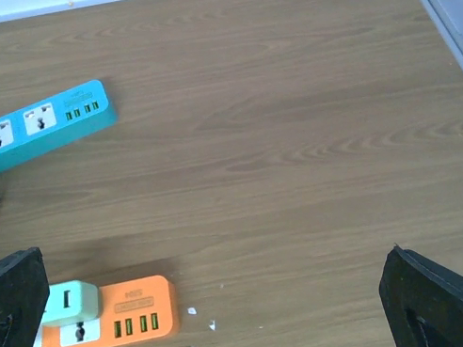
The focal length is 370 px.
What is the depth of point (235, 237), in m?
0.361
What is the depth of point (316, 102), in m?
0.426
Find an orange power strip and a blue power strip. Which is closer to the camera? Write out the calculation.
Orange power strip: at (139, 313), depth ≈ 30.6 cm
Blue power strip: at (28, 133), depth ≈ 40.4 cm
Depths: 30.6 < 40.4
Answer: orange power strip
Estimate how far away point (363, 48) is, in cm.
45.8
